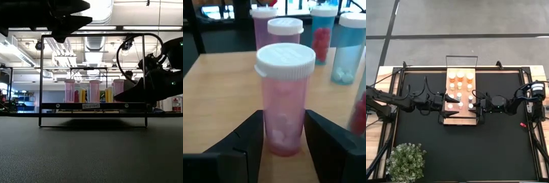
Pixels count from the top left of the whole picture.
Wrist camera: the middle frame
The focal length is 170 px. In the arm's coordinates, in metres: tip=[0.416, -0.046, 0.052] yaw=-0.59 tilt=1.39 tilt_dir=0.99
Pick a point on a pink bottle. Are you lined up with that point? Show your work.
Pink bottle: at (284, 96)
Going straight down, the gripper lands at: (288, 118)
Gap right in the image ≈ -0.004 m
Gap up in the image ≈ -0.021 m (as if seen from straight overhead; perspective puts the point's pixel above the landing spot)
Image right, in the arm's axes = (cos(yaw), sin(yaw)) = (cos(-0.59), sin(-0.59)) = (0.831, -0.556)
Image up, in the arm's axes = (-sin(yaw), cos(yaw)) = (0.556, 0.831)
Move = gap right · image right + gap up · image up = -0.004 · (0.831, -0.556) + (-0.021) · (0.556, 0.831) = (-0.015, -0.015) m
Goal = tip + move = (0.416, -0.046) + (-0.015, -0.015) = (0.401, -0.061) m
Distance to move = √((-0.015)² + (-0.015)²) = 0.021 m
Lined up (within 0.02 m)? 0.021 ≥ 0.02, so no
